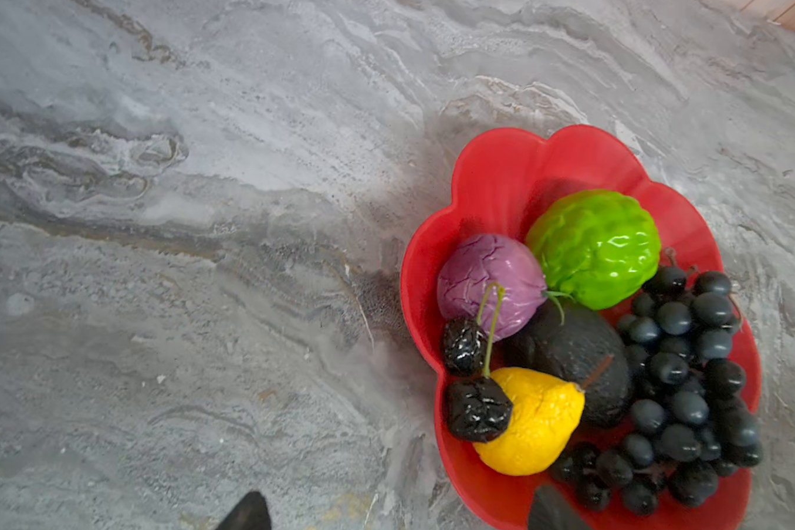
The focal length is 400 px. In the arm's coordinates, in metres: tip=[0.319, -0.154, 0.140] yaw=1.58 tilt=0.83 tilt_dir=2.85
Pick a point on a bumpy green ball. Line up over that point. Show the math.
Bumpy green ball: at (593, 248)
Where the gripper would land: (318, 465)
Gap right in the image ≈ 0.143 m
Gap up in the image ≈ 0.110 m
Image right, in the arm's axes = (cos(yaw), sin(yaw)) = (cos(1.58), sin(1.58)) = (-0.009, 1.000)
Image up, in the arm's axes = (-sin(yaw), cos(yaw)) = (-1.000, -0.009)
Move = gap right × image right + gap up × image up = 0.143 × (-0.009, 1.000) + 0.110 × (-1.000, -0.009) = (-0.111, 0.142) m
New position = tip + move = (0.319, -0.154) + (-0.111, 0.142) = (0.208, -0.012) m
Length of the move = √((-0.111)² + 0.142²) = 0.180 m
Lined up before the move (within 0.02 m)? 0.180 ≥ 0.02, so no
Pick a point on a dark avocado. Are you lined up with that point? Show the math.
Dark avocado: at (577, 355)
Where the gripper would land: (318, 465)
Gap right in the image ≈ 0.129 m
Gap up in the image ≈ 0.052 m
Image right, in the arm's axes = (cos(yaw), sin(yaw)) = (cos(1.58), sin(1.58)) = (-0.009, 1.000)
Image up, in the arm's axes = (-sin(yaw), cos(yaw)) = (-1.000, -0.009)
Move = gap right × image right + gap up × image up = 0.129 × (-0.009, 1.000) + 0.052 × (-1.000, -0.009) = (-0.053, 0.129) m
New position = tip + move = (0.319, -0.154) + (-0.053, 0.129) = (0.266, -0.025) m
Length of the move = √((-0.053)² + 0.129²) = 0.139 m
Lined up (within 0.02 m)? 0.139 ≥ 0.02, so no
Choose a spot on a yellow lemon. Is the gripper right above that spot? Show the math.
Yellow lemon: at (534, 421)
Where the gripper would land: (318, 465)
Gap right in the image ≈ 0.096 m
Gap up in the image ≈ 0.020 m
Image right, in the arm's axes = (cos(yaw), sin(yaw)) = (cos(1.58), sin(1.58)) = (-0.009, 1.000)
Image up, in the arm's axes = (-sin(yaw), cos(yaw)) = (-1.000, -0.009)
Move = gap right × image right + gap up × image up = 0.096 × (-0.009, 1.000) + 0.020 × (-1.000, -0.009) = (-0.021, 0.096) m
New position = tip + move = (0.319, -0.154) + (-0.021, 0.096) = (0.298, -0.058) m
Length of the move = √((-0.021)² + 0.096²) = 0.098 m
Lined up (within 0.02 m)? 0.098 ≥ 0.02, so no
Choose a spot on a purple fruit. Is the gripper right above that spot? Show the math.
Purple fruit: at (486, 282)
Where the gripper would land: (318, 465)
Gap right in the image ≈ 0.073 m
Gap up in the image ≈ 0.084 m
Image right, in the arm's axes = (cos(yaw), sin(yaw)) = (cos(1.58), sin(1.58)) = (-0.009, 1.000)
Image up, in the arm's axes = (-sin(yaw), cos(yaw)) = (-1.000, -0.009)
Move = gap right × image right + gap up × image up = 0.073 × (-0.009, 1.000) + 0.084 × (-1.000, -0.009) = (-0.085, 0.072) m
New position = tip + move = (0.319, -0.154) + (-0.085, 0.072) = (0.234, -0.082) m
Length of the move = √((-0.085)² + 0.072²) = 0.111 m
Lined up (within 0.02 m)? 0.111 ≥ 0.02, so no
